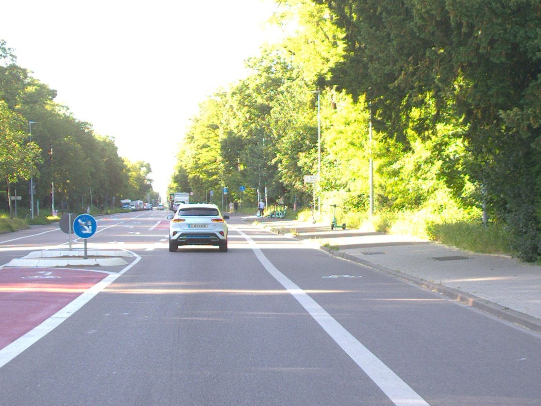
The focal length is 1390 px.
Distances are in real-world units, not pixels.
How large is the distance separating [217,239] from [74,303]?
21649mm

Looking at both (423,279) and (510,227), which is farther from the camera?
(510,227)

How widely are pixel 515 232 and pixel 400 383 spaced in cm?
2336

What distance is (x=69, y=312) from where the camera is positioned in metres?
18.9

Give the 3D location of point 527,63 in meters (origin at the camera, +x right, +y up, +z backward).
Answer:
(4.86, 2.61, -26.37)

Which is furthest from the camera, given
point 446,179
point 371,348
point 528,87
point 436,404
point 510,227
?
point 446,179

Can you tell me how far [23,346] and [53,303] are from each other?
595cm

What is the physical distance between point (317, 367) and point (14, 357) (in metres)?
3.05

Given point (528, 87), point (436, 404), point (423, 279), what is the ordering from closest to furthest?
point (436, 404)
point (423, 279)
point (528, 87)

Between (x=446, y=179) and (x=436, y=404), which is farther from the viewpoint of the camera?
(x=446, y=179)

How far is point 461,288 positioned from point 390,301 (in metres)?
1.94

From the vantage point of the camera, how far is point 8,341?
15082mm

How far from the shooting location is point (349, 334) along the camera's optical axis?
15701mm

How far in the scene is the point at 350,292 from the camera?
2229cm

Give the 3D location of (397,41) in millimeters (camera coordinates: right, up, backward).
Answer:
(2376, 3013, -26230)

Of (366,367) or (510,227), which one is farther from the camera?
(510,227)

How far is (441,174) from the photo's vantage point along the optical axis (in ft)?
158

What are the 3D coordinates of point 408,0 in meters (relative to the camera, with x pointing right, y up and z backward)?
(2.58, 3.76, -26.10)

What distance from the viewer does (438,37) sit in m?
26.3

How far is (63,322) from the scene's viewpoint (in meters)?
17.4

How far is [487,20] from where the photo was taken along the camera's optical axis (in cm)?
2410

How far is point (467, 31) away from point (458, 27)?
0.60 meters

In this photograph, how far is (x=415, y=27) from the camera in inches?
1026
